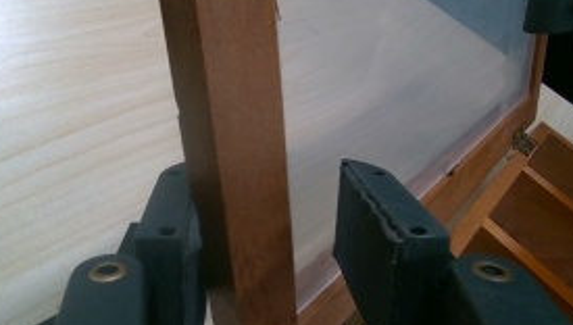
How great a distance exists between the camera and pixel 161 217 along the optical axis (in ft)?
0.25

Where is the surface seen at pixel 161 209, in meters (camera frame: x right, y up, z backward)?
(-0.022, -0.008, -0.078)

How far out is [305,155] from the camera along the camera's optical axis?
0.10 m

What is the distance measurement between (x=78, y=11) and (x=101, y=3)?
2.1cm

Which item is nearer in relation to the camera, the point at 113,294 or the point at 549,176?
the point at 113,294

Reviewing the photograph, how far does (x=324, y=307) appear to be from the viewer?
95mm

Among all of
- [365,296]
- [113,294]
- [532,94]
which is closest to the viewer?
[113,294]

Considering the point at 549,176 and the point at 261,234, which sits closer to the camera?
the point at 261,234

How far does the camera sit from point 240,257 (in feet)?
0.25

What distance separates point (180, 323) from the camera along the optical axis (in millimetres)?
71

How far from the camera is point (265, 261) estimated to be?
0.08 meters

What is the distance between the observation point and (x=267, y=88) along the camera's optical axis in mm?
75

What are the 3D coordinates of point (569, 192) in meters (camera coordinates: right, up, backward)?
(0.154, -0.017, -0.270)

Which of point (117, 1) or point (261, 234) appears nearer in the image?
point (261, 234)

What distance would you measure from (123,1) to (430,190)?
0.22 meters

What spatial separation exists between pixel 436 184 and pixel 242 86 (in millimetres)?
135

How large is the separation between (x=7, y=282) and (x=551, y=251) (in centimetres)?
23.0

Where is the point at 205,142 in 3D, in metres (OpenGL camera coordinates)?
(-0.013, 0.003, -0.070)

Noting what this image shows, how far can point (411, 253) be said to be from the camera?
0.239 feet

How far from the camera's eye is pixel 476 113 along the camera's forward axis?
21.3 cm

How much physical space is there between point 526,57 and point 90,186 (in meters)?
0.23

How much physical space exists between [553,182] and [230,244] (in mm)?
253

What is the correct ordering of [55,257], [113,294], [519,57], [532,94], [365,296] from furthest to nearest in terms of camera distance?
1. [532,94]
2. [519,57]
3. [55,257]
4. [365,296]
5. [113,294]
